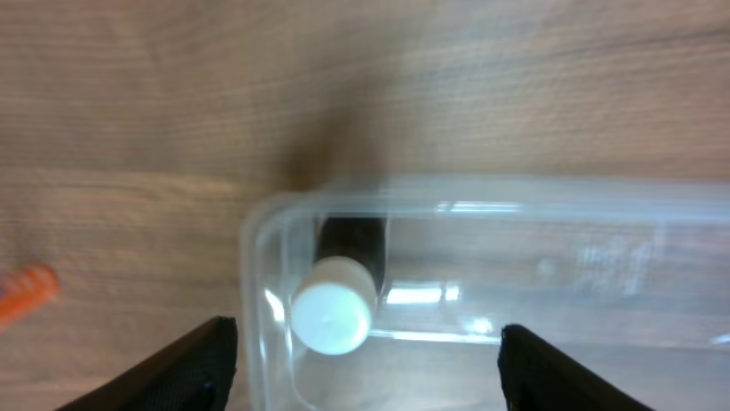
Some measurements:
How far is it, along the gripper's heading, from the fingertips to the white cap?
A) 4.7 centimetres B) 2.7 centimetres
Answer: B) 2.7 centimetres
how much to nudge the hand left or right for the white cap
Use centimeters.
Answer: left: 1.0 centimetres
